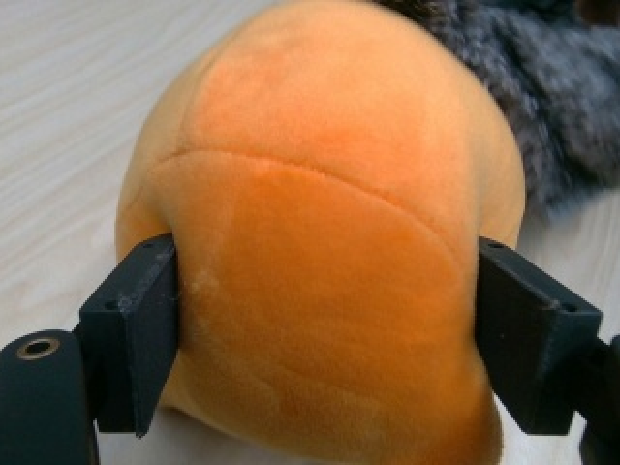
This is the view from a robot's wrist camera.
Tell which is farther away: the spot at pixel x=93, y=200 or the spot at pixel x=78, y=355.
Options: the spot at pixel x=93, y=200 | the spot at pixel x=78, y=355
the spot at pixel x=93, y=200
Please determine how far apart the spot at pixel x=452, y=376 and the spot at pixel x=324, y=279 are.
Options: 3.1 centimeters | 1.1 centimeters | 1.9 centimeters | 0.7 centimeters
3.1 centimeters
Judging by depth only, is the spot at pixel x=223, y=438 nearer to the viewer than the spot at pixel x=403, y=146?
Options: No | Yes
No
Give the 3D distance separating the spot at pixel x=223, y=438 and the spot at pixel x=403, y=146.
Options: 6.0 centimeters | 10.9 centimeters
10.9 centimeters
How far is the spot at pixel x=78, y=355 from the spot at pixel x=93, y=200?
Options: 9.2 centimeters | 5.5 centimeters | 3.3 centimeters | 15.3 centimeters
15.3 centimeters
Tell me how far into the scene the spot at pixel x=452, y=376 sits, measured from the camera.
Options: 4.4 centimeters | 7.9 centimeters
7.9 centimeters
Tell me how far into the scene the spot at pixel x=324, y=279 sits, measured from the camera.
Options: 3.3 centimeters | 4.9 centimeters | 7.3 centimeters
7.3 centimeters
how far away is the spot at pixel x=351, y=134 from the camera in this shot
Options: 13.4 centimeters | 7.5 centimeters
7.5 centimeters
